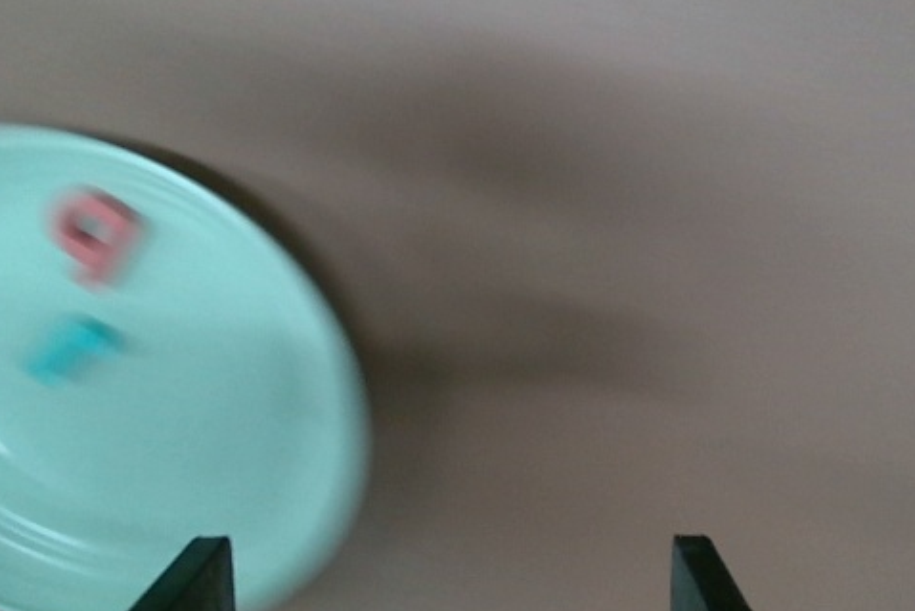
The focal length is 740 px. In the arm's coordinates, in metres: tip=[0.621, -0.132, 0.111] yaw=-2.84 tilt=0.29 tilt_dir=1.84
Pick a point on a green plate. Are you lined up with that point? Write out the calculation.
Green plate: pixel (268, 437)
Spot straight below the gripper: (475, 320)
Gap right in the image ≈ -0.080 m
Gap up in the image ≈ -0.042 m
Image right, in the arm's axes = (cos(yaw), sin(yaw)) = (cos(-2.84), sin(-2.84)) = (-0.955, -0.297)
Image up, in the arm's axes = (-sin(yaw), cos(yaw)) = (0.297, -0.955)
Move = gap right · image right + gap up · image up = -0.080 · (-0.955, -0.297) + (-0.042) · (0.297, -0.955) = (0.064, 0.064) m
Goal = tip + move = (0.621, -0.132) + (0.064, 0.064) = (0.685, -0.068) m
Length of the move = √(0.064² + 0.064²) = 0.091 m
Lined up (within 0.02 m)? 0.091 ≥ 0.02, so no
